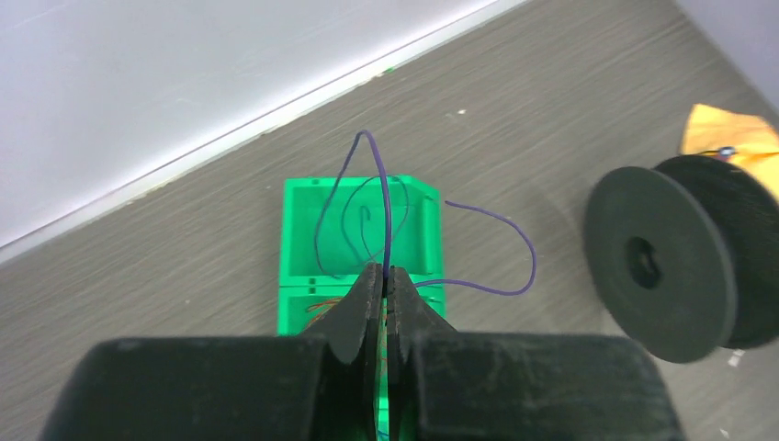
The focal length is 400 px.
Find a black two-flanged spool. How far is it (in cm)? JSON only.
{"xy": [683, 218], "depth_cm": 33.5}
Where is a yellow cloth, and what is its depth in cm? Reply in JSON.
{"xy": [720, 129], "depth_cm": 53.5}
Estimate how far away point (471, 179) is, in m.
0.53
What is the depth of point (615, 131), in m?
0.55
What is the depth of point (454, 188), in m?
0.53
